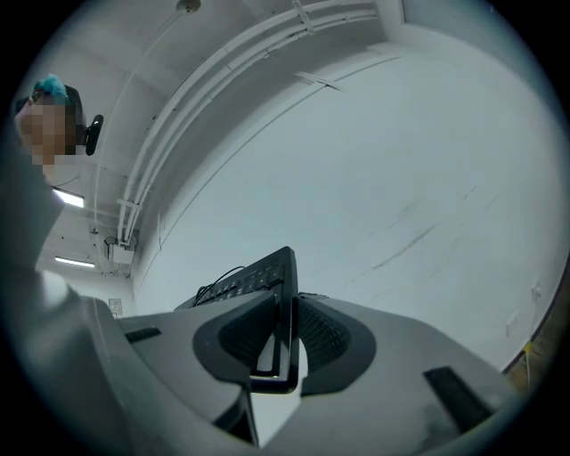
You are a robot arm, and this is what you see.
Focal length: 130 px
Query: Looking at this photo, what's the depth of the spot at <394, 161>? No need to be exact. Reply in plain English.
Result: The depth is 45cm.
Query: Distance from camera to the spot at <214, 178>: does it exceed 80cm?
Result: Yes.
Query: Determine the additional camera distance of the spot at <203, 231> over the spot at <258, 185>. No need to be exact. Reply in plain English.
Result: 19cm.
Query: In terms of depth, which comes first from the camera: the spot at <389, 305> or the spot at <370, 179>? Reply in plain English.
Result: I'd say the spot at <389, 305>.
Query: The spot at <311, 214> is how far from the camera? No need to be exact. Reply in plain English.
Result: About 59cm from the camera.
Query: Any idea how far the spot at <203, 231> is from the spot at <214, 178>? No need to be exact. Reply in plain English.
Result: About 49cm.
